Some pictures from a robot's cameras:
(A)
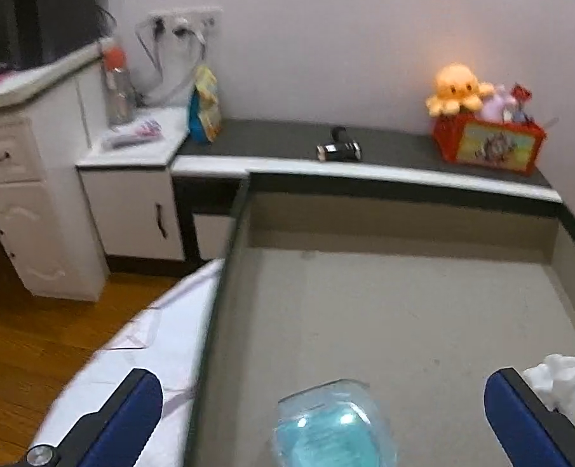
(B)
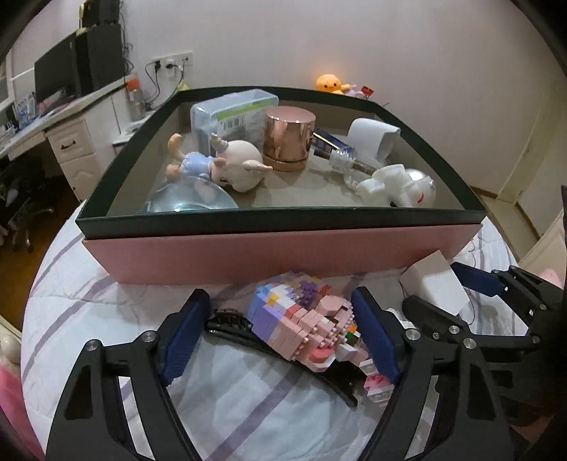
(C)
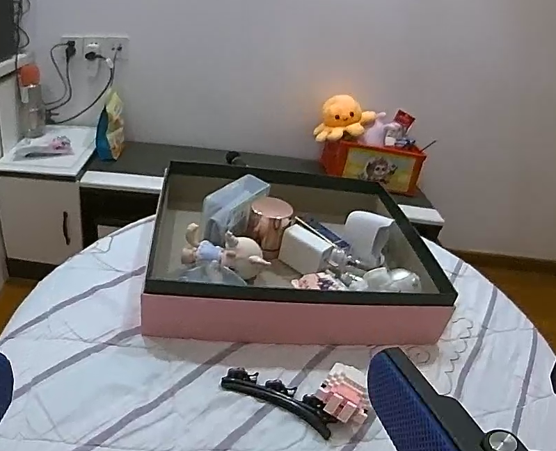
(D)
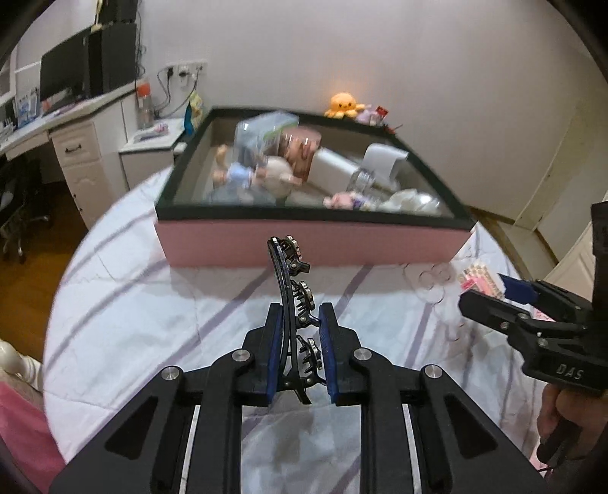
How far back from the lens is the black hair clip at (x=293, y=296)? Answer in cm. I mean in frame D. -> 11.7
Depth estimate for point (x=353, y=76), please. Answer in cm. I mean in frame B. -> 99.2
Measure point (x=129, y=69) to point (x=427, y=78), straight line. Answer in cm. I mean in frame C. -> 109.9
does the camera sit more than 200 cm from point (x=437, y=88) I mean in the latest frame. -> Nope
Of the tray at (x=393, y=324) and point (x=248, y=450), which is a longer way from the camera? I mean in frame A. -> tray at (x=393, y=324)
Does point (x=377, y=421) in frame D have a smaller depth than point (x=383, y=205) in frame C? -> Yep
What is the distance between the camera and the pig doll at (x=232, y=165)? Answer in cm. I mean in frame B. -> 14.5
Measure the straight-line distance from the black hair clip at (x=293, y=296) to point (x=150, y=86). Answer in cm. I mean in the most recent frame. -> 145.1
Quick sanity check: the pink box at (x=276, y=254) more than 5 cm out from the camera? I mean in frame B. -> Yep
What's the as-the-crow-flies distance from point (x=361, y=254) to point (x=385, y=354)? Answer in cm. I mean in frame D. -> 8.1
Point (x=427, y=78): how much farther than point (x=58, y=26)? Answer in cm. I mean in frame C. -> 26.6
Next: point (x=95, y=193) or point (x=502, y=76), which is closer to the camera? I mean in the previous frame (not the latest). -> point (x=95, y=193)
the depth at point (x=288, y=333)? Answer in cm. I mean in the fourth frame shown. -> 10.6
